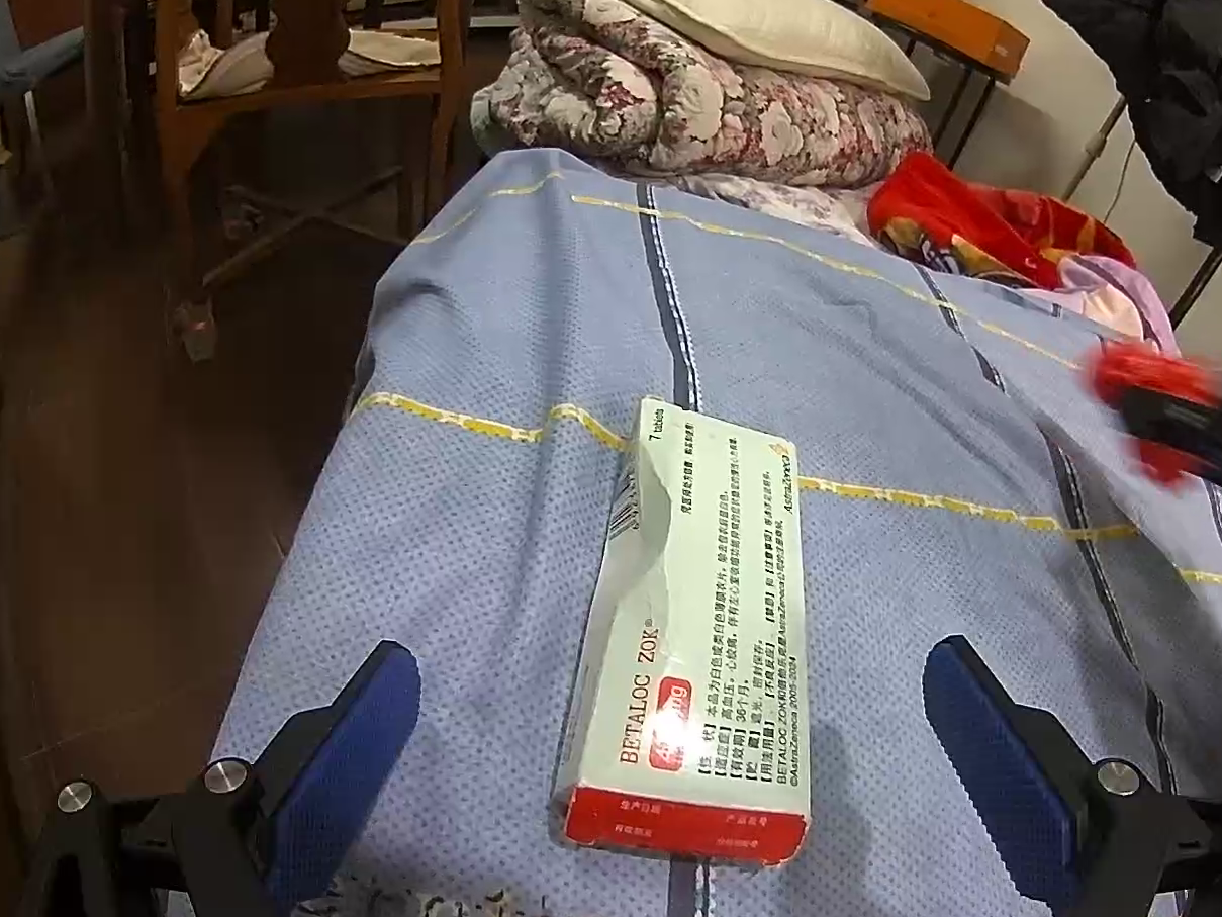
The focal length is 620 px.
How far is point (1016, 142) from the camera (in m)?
1.246
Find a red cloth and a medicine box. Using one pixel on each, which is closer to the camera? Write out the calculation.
Red cloth: pixel (975, 219), depth ~ 86.1 cm
Medicine box: pixel (697, 634), depth ~ 11.9 cm
Depths: 11.9 < 86.1
Answer: medicine box
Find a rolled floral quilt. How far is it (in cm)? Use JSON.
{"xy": [672, 88], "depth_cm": 69.8}
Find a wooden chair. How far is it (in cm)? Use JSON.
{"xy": [298, 27], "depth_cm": 49.1}
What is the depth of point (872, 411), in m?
0.218
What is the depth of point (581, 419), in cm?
17.7
